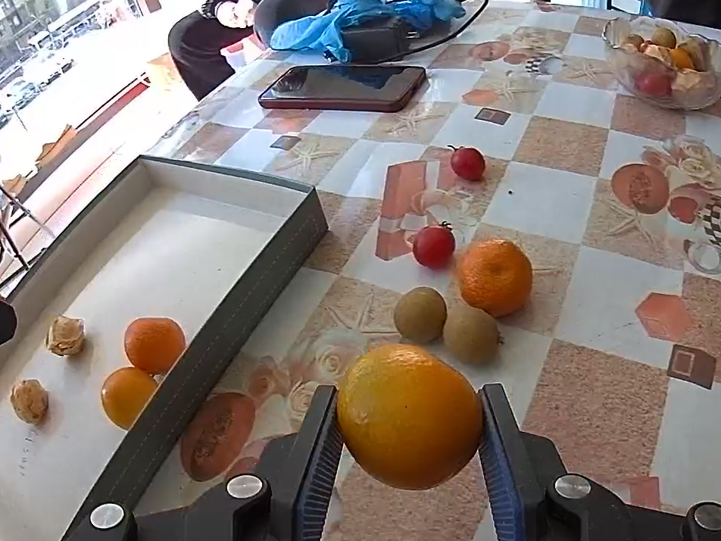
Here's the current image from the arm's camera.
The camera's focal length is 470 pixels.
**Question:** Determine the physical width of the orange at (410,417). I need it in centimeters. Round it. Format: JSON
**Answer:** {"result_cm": 4}

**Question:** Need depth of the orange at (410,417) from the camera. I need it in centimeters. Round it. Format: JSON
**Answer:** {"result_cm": 10}

